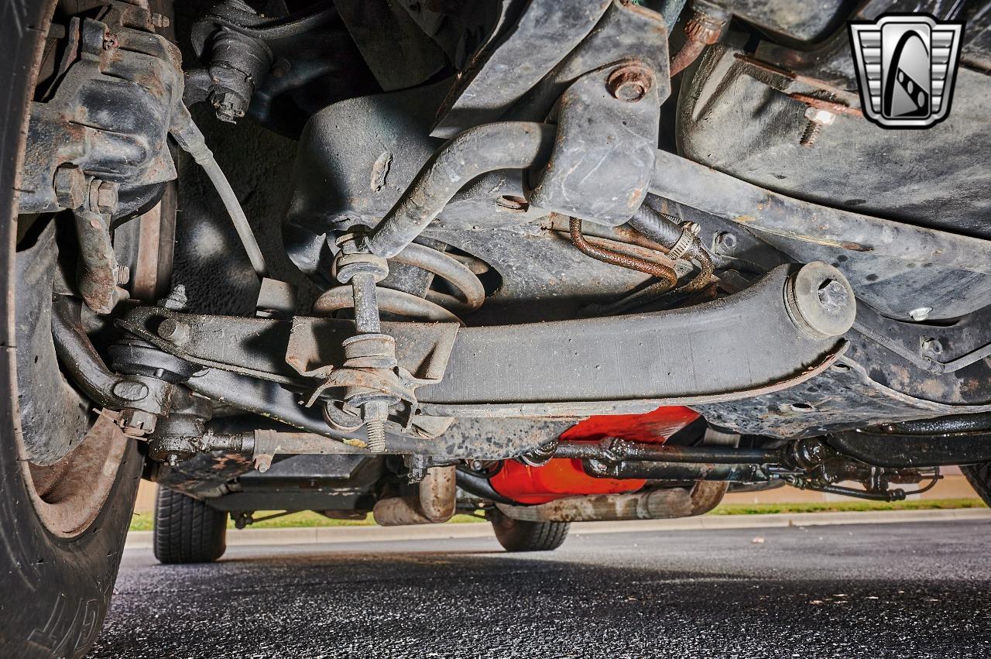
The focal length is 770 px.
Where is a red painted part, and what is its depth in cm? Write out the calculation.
Location: (572, 468)
Endpoints: (502, 495), (693, 411)
Span in the image = √((693 − 502)² + (495 − 411)²) = 209 px
Actual span ≈ 26.0 cm
Distance = focal length × actual span ÷ span in the image = 770 × 26.0 ÷ 209 = 95.8 cm
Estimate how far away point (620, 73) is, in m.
0.372
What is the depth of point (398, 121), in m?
0.480
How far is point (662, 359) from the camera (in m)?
0.493
